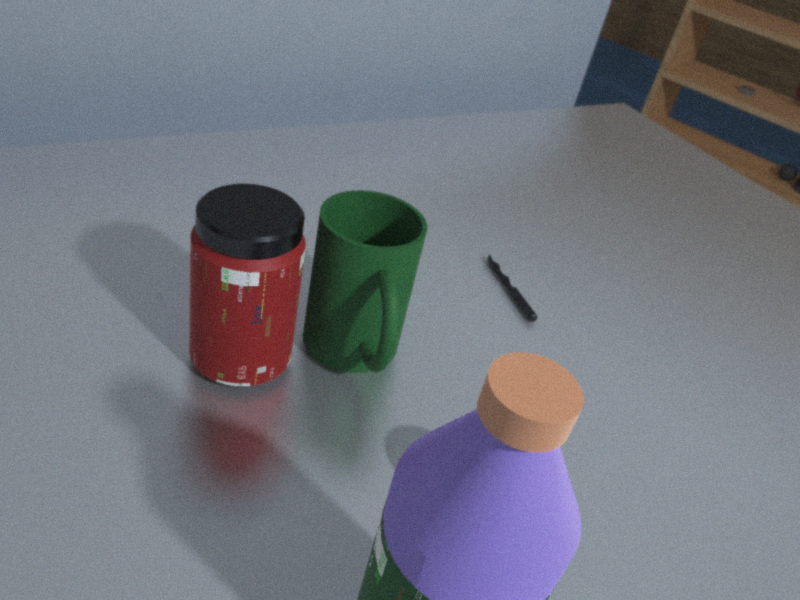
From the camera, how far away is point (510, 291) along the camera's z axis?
0.57m

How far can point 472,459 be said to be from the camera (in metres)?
0.22

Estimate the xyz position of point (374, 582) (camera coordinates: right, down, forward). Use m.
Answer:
(-0.010, 0.105, 0.263)

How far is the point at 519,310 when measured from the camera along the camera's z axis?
0.56 m

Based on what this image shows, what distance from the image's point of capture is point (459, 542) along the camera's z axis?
0.726 ft

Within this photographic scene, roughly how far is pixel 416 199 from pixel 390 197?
215mm

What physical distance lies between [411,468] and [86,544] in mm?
196

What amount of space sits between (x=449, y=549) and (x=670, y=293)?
18.51 inches

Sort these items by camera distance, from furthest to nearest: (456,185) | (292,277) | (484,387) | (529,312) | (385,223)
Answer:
(456,185)
(529,312)
(385,223)
(292,277)
(484,387)

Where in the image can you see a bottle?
[485,496]

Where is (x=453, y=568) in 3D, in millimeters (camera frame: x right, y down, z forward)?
(17, 85, 222)

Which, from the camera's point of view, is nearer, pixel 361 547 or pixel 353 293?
pixel 361 547

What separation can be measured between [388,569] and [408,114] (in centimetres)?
77.3

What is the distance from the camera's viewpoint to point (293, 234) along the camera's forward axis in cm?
38.7

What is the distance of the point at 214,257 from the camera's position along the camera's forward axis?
0.38 metres

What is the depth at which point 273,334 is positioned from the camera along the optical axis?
41.9 centimetres

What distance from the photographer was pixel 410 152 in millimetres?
750

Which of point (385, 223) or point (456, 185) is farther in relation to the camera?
point (456, 185)
